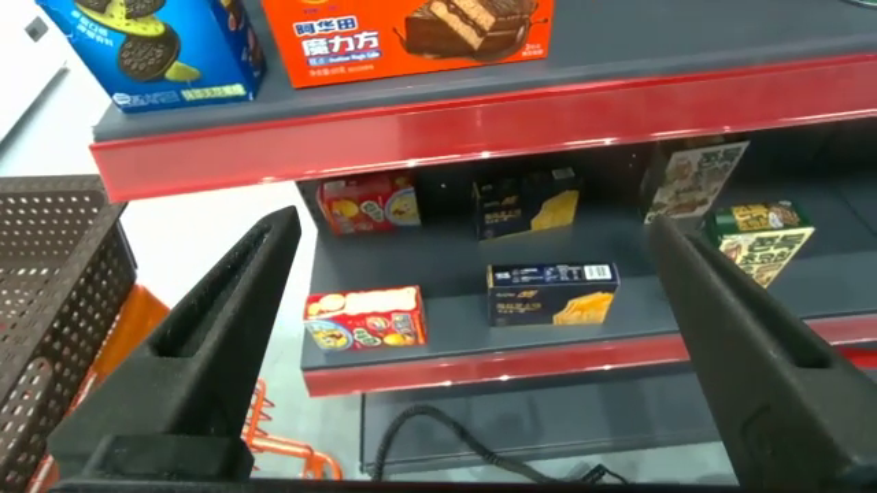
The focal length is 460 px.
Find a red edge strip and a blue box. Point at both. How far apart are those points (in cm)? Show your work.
Red edge strip: at (650, 108), depth ≈ 28.6 cm
Blue box: at (171, 55), depth ≈ 26.8 cm
Difference across the image ≈ 29.0 cm
Depth difference = 28.6 - 26.8 = 1.8 cm
Total distance = √(difference across the image² + depth difference²) = √(29.0² + 1.8²) = 29.1 cm
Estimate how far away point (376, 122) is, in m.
0.28
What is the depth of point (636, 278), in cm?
68.2
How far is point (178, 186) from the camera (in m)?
0.30
